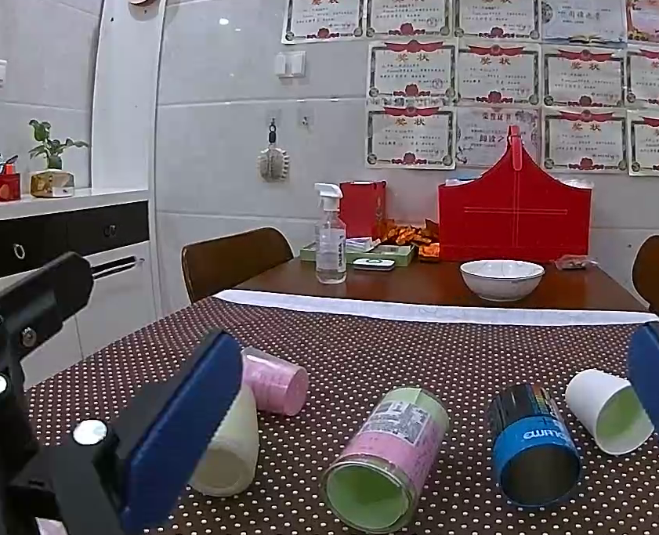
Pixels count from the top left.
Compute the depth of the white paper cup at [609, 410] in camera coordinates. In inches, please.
Somewhere near 14.9 in.

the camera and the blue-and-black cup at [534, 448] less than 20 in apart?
yep

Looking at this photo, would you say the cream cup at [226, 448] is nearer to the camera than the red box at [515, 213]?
yep

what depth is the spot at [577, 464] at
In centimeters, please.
It's 31.9 cm away.

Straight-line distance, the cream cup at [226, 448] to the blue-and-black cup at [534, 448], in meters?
They're about 0.230 m apart.

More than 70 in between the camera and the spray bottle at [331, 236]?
nope

